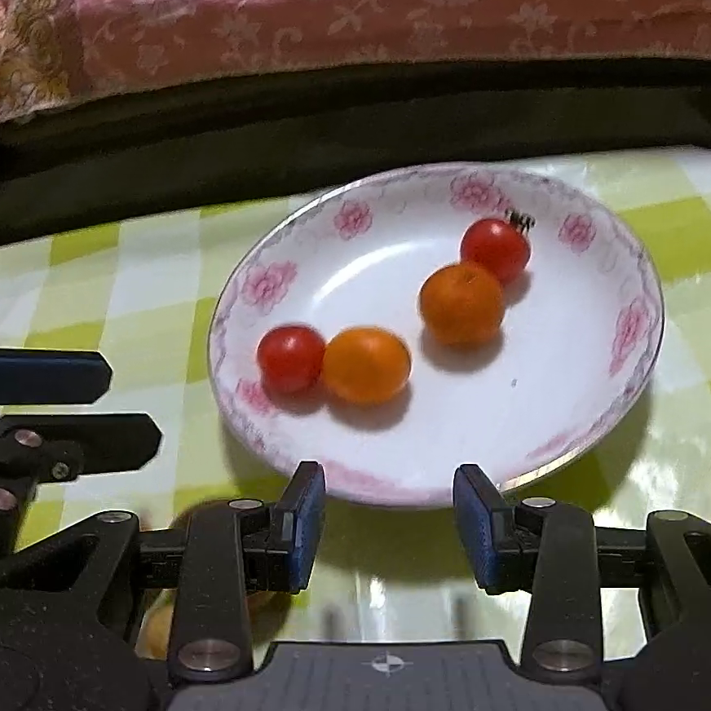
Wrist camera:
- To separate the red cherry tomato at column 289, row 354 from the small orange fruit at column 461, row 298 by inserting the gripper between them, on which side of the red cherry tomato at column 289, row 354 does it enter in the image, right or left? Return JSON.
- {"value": "right"}
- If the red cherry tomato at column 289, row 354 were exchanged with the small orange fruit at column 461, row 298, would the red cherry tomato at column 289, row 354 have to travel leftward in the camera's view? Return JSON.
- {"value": "no"}
